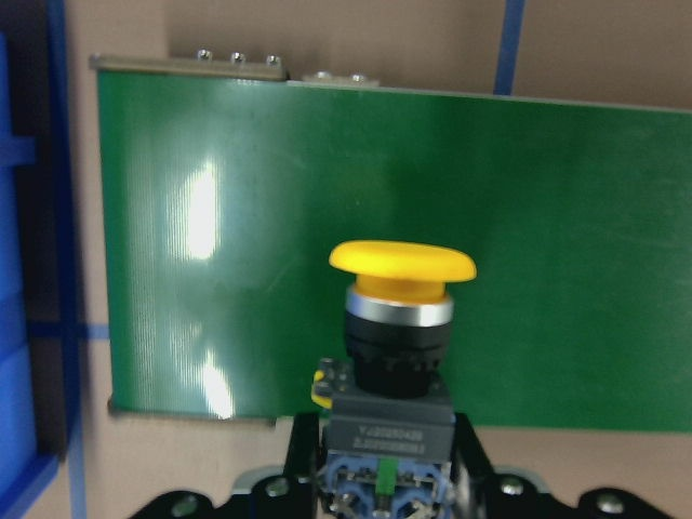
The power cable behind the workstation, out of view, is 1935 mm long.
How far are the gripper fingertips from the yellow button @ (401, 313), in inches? My estimate: 2.0 inches.
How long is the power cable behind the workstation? The power cable is 1935 mm long.
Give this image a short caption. Yellow push button above a green surface
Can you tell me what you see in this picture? I see a yellow mushroom-head push button held in my gripper above a green surface that looks like a conveyor belt, with blue tape lines on the tan surface around it.
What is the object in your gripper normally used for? It is normally pressed by hand to control or stop a machine.
